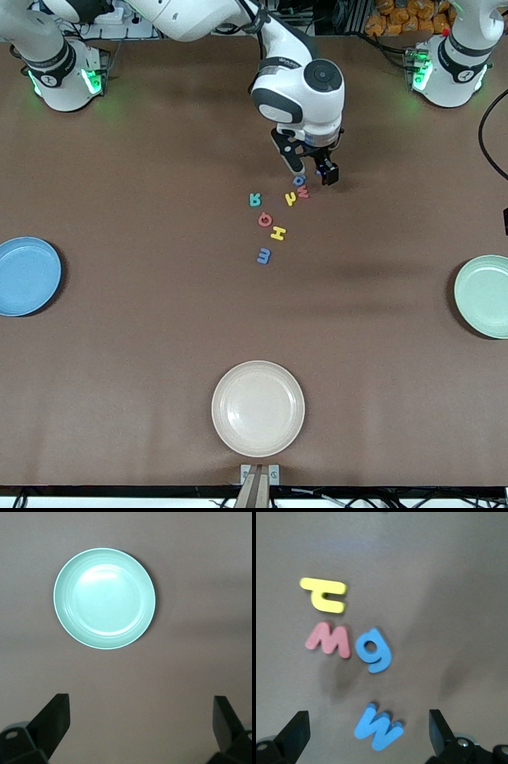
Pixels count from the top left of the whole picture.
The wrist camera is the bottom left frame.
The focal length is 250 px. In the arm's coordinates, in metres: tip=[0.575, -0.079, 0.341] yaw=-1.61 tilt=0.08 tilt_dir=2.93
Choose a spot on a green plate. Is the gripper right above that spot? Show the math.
Green plate: at (104, 598)
Where the gripper would land: (154, 617)
Offset right in the picture ≈ -0.100 m
Offset up in the picture ≈ 0.041 m
Picture right, in the arm's axes = (cos(yaw), sin(yaw)) = (cos(-1.61), sin(-1.61)) = (-0.039, -0.999)
Picture up, in the arm's axes = (-sin(yaw), cos(yaw)) = (0.999, -0.039)
Move = offset right * picture right + offset up * picture up = -0.100 * (-0.039, -0.999) + 0.041 * (0.999, -0.039) = (0.045, 0.098) m
New position = tip + move = (0.575, -0.079) + (0.045, 0.098) = (0.620, 0.019) m
Distance to move = sqrt(0.045^2 + 0.098^2) = 0.108 m
Lined up (within 0.02 m)? 0.108 >= 0.02, so no
